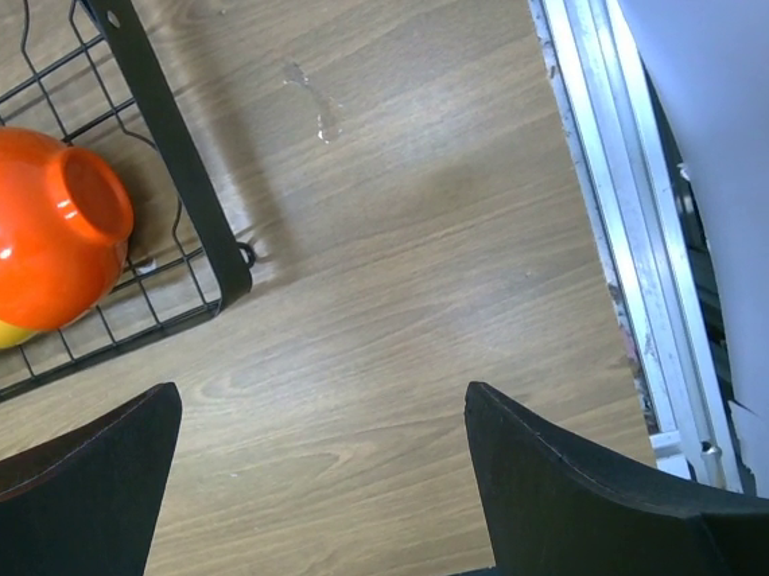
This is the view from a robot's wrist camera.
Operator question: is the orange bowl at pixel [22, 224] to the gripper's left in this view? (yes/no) Yes
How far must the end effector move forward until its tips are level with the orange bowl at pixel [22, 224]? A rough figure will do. About 0.12 m.
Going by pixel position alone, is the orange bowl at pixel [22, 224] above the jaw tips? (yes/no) Yes.
